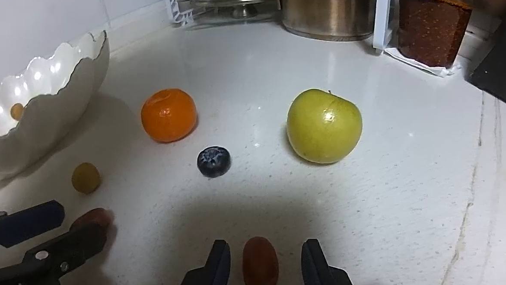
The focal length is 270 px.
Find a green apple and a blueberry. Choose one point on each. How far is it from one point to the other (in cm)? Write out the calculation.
Green apple: at (325, 124), depth ≈ 14.5 cm
Blueberry: at (214, 159), depth ≈ 16.6 cm
Difference in the image plane ≈ 6.8 cm
Depth difference = 16.6 - 14.5 = 2.1 cm
Distance = √(difference in the image plane² + depth difference²) = √(6.8² + 2.1²) = 7.1 cm
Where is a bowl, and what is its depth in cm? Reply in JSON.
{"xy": [53, 108], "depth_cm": 17.4}
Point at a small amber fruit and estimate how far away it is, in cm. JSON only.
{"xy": [84, 177], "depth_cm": 16.2}
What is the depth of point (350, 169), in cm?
17.1
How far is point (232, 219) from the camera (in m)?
0.150
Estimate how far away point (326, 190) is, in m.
0.160
